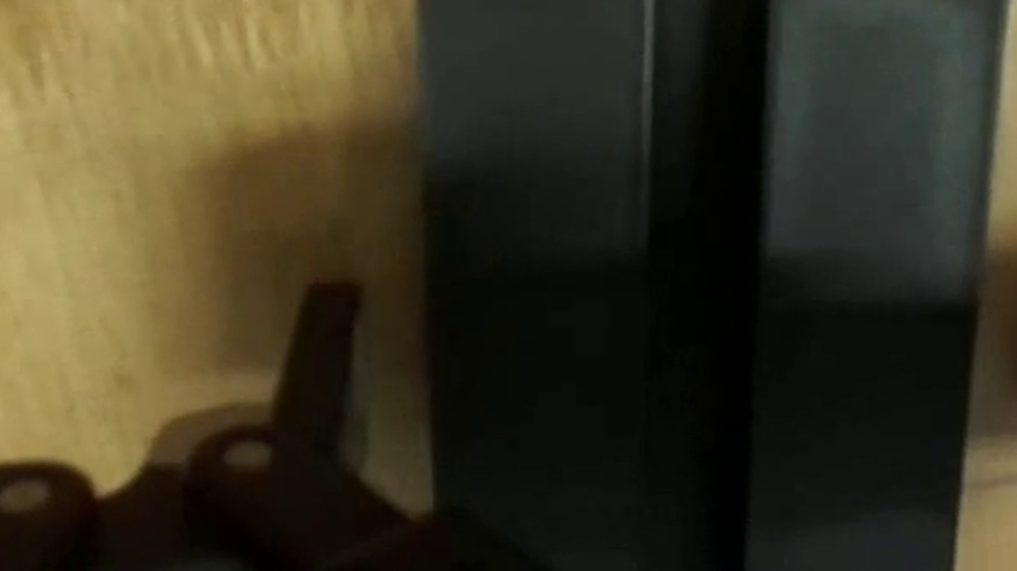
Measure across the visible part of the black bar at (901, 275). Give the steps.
Physical size ≈ 2.4 cm
Endpoints: (763, 270), (979, 279)
Size in pixels = √((979 − 763)² + (279 − 270)²) = 216 px
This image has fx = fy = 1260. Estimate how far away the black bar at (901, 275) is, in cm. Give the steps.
Depth = focal length × physical size ÷ size in pixels = 1260 × 2.4 ÷ 216 = 14.0 cm
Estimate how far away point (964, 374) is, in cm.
14.6
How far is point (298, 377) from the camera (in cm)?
13.0
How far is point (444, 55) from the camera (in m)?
0.137
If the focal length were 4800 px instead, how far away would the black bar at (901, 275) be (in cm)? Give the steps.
Depth = focal length × physical size ÷ size in pixels = 4800 × 2.4 ÷ 216 = 53.3 cm
